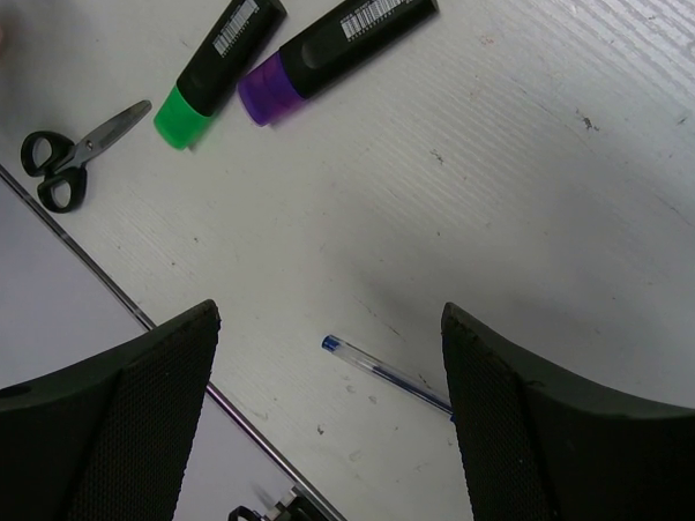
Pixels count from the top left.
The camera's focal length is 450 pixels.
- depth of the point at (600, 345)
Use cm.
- That's 20cm.
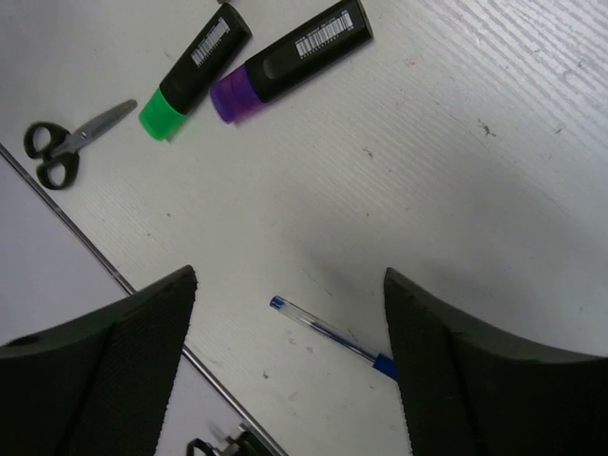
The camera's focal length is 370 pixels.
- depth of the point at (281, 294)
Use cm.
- That's 28cm.
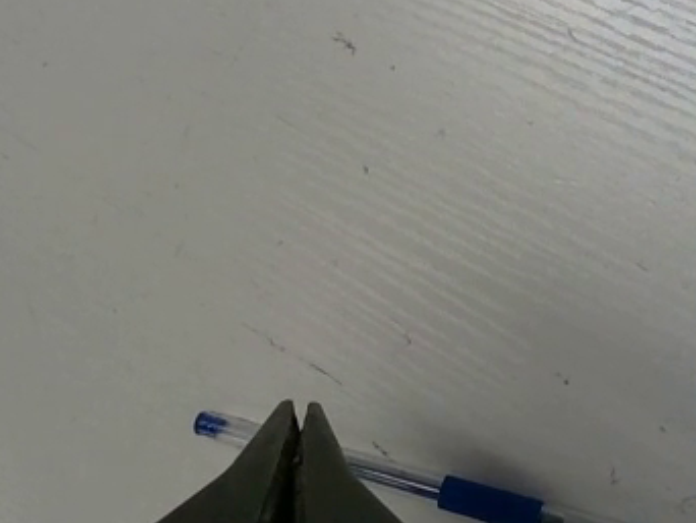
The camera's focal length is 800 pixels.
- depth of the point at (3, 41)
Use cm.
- That's 28cm.
